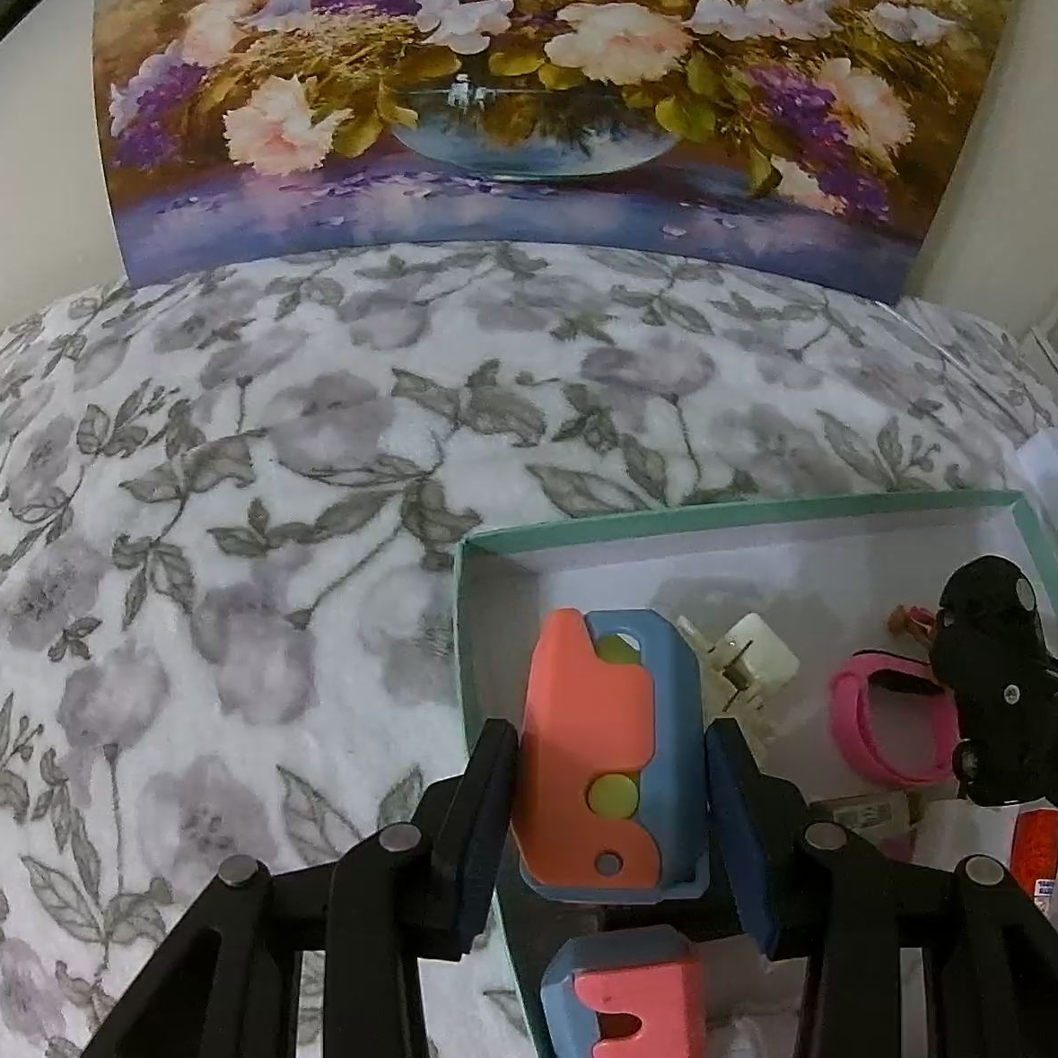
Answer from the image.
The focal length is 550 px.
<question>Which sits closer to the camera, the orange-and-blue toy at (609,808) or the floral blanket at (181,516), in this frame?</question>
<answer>the orange-and-blue toy</answer>
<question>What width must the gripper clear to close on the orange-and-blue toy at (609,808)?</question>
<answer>3.7 centimeters</answer>
